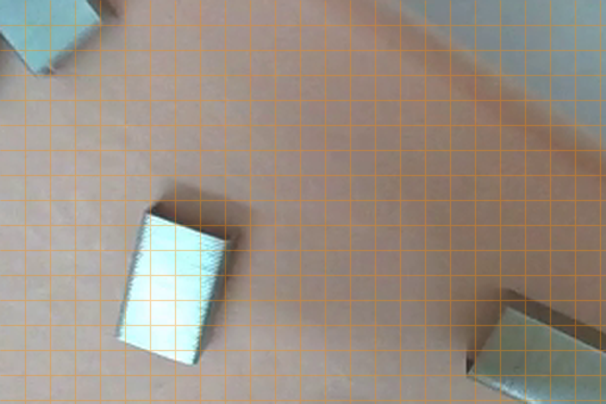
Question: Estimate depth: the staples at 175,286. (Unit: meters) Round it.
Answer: about 0.11 m

